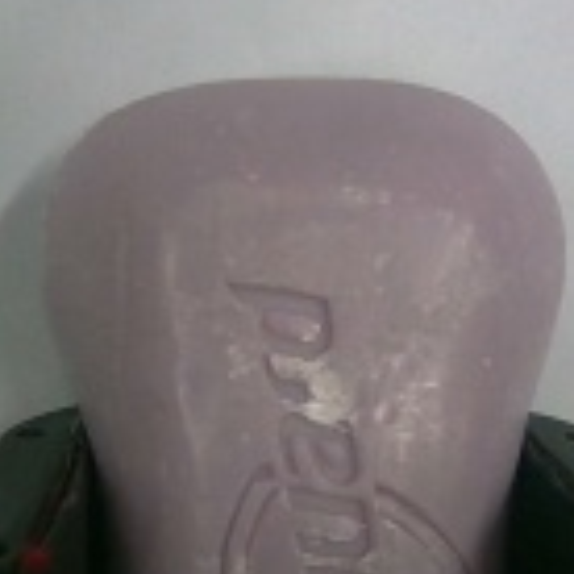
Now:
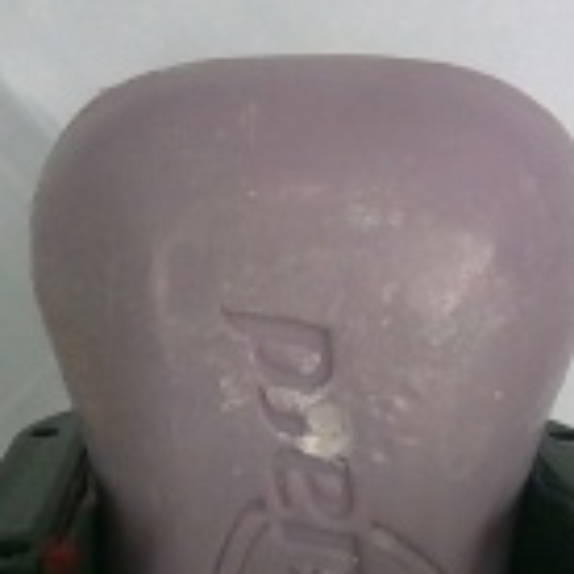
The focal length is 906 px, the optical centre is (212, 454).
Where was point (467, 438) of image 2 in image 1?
moved
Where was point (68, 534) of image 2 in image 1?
on the gripper
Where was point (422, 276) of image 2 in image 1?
moved
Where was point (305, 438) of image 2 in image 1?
moved
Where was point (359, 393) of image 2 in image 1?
moved
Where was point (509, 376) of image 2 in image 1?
moved
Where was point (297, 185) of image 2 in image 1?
moved
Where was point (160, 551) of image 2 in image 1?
moved
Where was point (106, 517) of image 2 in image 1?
on the gripper
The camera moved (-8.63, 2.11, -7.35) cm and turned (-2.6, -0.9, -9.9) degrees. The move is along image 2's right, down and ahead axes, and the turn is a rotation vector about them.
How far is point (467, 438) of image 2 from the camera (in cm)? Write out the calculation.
Match in image 1: it moved, so can't triangulate
Estimated depth ≈ 7.7 cm
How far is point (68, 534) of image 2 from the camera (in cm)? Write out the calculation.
Match in image 1: it moves with the camera, so can't triangulate
Estimated depth ≈ 7.9 cm
